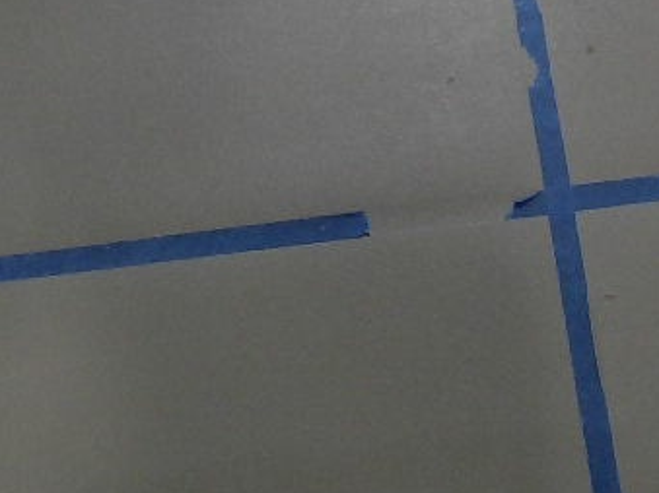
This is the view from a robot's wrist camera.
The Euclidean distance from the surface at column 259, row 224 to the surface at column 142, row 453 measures 9 cm.
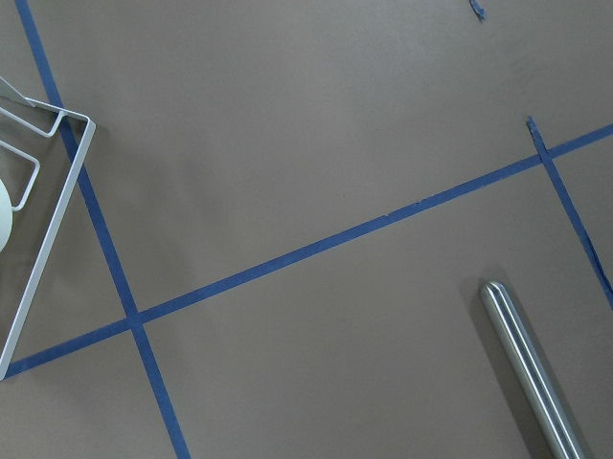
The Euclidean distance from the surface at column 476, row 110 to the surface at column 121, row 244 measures 35 cm.
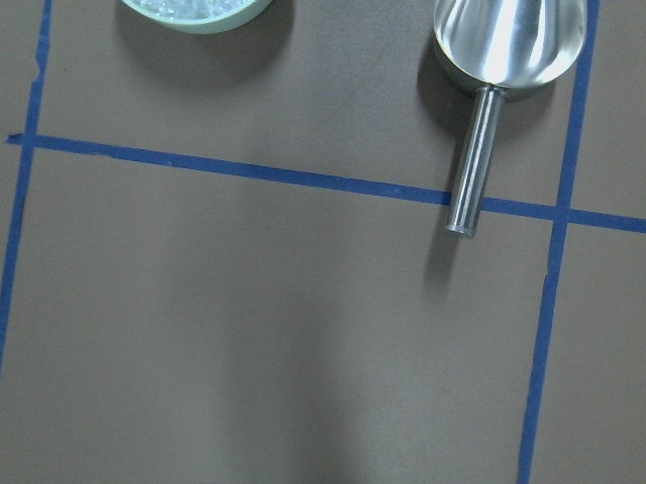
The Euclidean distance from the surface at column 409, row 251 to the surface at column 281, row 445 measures 17 cm.
